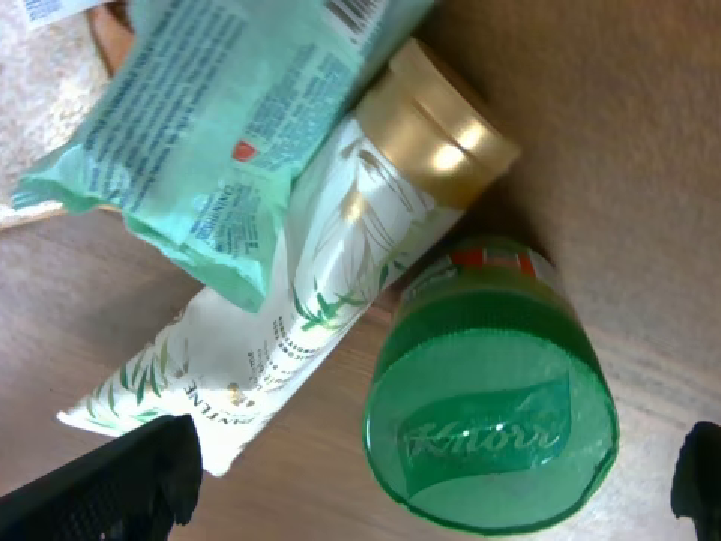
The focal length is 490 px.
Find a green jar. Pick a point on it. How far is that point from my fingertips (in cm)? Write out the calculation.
Where the fingertips would meet: at (428, 448), depth ~ 9.5 cm
Green jar: at (491, 418), depth ~ 12.3 cm
Forward = object depth - fingertip depth = 12.3 - 9.5 = 2.8 cm
Right of the fingertips ~ 1.6 cm
Down from the fingertips ~ 0.3 cm
Straight-line distance = sqrt(forward**2 + right**2 + down**2) = sqrt(2.8**2 + 1.6**2 + 0.3**2) = 3.2 cm
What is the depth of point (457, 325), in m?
0.119
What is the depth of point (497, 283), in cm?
13.8
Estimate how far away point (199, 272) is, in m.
0.151
